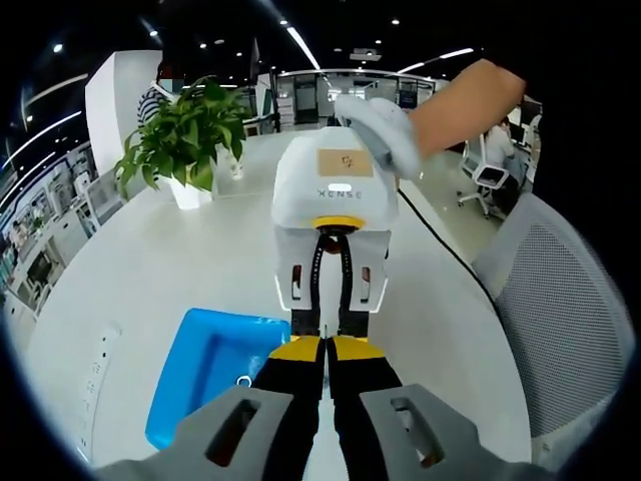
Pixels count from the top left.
Check if the point at (475, 189) is closer to camera than the point at (341, 197). Answer yes or no. No
Check if the point at (402, 257) is closer to camera than the point at (404, 89). Answer yes or no. Yes
Check if the point at (364, 71) is closer to camera than the point at (230, 304). Answer yes or no. No
How far do you reckon the point at (341, 197) is from the point at (230, 304), in millimeters? Tell me briefly. Approximately 242 mm.
what is distance of the point at (395, 400) to the camera
Answer in millimeters. Tell me briefly. Close to 49 mm.
The point at (395, 400) and the point at (475, 189): distance, in millimeters? Tell me briefly. They're about 3298 mm apart.
